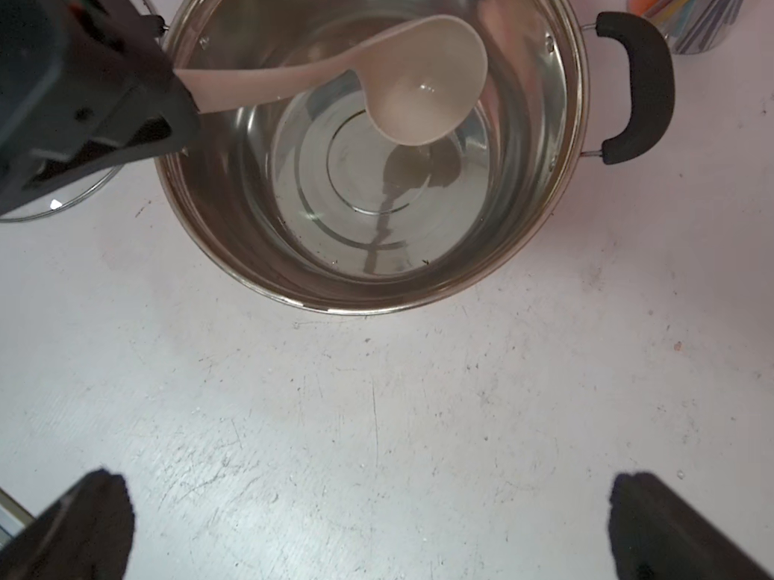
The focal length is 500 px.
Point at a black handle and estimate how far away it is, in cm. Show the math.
Pixel: (649, 54)
Edge pixels: (633, 15), (639, 155)
Span in pixels = √((639 − 633)² + (155 − 15)²) = 140 px
True span ≈ 7.7 cm
Depth = focal length × true span / span in pixels = 500 × 7.7 / 140 = 27.5 cm
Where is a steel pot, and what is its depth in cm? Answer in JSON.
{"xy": [351, 222], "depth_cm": 40.9}
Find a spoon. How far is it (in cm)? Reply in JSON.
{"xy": [420, 66], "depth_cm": 35.8}
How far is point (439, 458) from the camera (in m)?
0.355
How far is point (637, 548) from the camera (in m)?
0.094
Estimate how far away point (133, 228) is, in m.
0.426
